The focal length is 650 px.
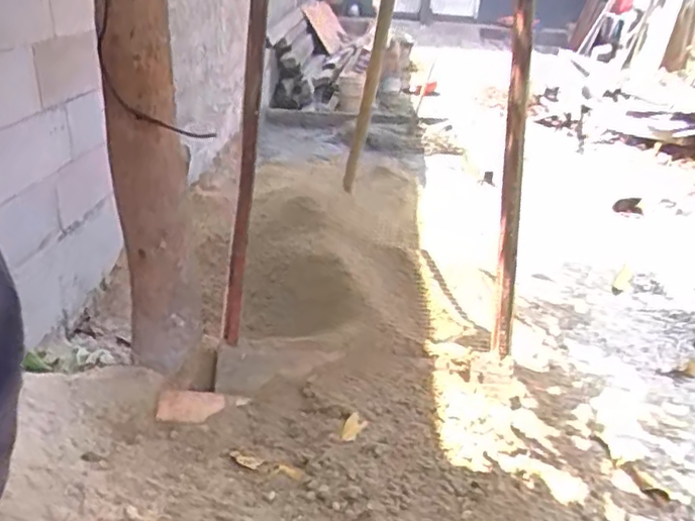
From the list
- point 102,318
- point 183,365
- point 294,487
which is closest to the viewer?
point 294,487

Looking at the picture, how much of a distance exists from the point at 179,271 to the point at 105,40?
614 mm

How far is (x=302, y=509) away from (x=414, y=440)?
36.4 centimetres

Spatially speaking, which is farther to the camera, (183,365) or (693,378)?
(693,378)

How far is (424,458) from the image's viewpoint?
1725 millimetres

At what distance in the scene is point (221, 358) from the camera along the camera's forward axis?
188.3 cm

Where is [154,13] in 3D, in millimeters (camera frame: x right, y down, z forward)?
(-473, -604, 1597)

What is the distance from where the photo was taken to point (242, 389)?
6.139 feet

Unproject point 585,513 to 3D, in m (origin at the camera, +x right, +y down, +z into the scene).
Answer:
(0.627, 0.668, 1.713)

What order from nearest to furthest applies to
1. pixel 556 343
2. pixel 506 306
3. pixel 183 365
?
pixel 183 365 < pixel 506 306 < pixel 556 343

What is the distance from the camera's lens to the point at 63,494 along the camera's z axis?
1.446m

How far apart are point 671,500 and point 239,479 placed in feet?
4.046

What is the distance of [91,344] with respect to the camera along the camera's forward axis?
2.294 m

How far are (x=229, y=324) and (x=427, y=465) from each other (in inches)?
26.74

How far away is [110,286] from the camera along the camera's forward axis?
2.487m

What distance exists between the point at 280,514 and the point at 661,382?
5.443 ft

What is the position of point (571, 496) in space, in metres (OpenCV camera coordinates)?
(0.606, 0.638, 1.758)

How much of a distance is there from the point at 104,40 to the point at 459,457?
143.0 cm

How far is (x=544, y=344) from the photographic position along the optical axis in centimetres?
264.4

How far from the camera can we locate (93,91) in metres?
2.154

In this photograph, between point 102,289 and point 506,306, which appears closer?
point 506,306

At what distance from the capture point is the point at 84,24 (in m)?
2.065

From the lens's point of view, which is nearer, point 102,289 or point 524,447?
point 524,447
